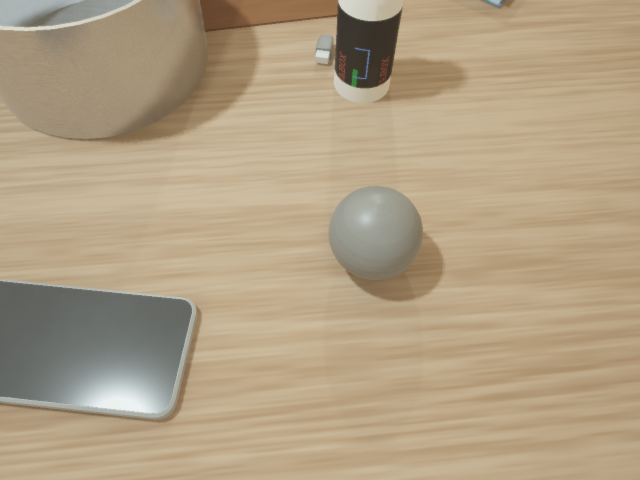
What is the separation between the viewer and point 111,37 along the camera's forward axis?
0.325 metres

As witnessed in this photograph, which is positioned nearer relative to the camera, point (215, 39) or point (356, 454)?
point (356, 454)

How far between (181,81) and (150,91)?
0.028m

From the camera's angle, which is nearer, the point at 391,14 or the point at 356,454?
the point at 356,454

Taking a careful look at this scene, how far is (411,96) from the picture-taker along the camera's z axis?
419 millimetres

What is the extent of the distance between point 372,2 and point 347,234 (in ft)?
0.511

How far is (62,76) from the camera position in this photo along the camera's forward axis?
33.7 centimetres

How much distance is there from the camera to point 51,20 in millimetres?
449

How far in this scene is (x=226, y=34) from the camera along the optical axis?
45.3 centimetres

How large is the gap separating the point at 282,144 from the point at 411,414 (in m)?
0.209

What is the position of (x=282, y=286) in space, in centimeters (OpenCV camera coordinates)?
(-2.3, 2.9, 33.2)

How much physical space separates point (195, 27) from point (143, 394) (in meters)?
0.258

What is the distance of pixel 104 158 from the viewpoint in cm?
38.2

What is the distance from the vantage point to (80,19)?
0.451 meters

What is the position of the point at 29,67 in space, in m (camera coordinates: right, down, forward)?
(-0.181, -0.107, 0.330)

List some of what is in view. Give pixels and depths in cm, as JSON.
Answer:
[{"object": "plug", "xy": [324, 49], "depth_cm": 43.1}]

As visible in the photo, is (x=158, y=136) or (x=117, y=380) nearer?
(x=117, y=380)

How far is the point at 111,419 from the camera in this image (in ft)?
0.950
